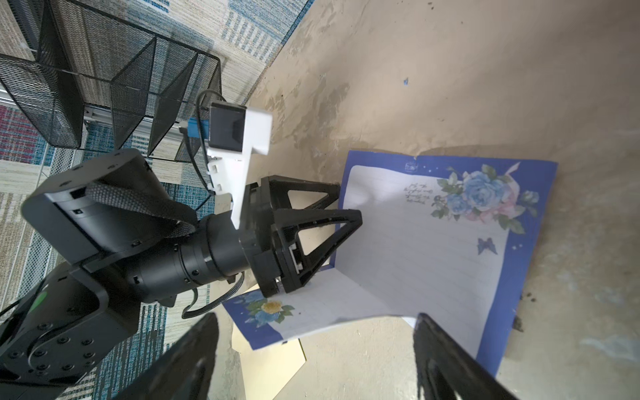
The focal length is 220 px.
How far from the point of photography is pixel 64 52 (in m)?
0.433

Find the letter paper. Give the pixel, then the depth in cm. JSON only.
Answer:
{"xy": [426, 249], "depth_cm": 18.2}

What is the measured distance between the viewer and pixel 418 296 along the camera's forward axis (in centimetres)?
18.4

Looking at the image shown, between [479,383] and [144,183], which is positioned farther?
[144,183]

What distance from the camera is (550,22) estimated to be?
0.448ft

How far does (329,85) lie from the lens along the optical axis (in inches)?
12.09

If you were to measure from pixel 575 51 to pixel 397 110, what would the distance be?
0.114m

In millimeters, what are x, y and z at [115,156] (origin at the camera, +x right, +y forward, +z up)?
(-162, 181, 32)

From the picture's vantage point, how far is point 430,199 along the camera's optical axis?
0.604 ft

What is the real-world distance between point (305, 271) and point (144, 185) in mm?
147

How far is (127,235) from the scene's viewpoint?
0.167m

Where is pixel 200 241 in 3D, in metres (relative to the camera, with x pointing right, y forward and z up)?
(-0.103, 0.200, -0.036)

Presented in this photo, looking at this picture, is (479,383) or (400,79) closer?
(479,383)

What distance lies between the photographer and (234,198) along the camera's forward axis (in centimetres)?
19.9

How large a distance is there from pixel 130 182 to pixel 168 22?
1.427 feet

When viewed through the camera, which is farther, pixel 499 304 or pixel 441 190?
pixel 441 190

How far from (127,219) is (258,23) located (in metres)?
0.432

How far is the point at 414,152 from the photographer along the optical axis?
0.654 ft
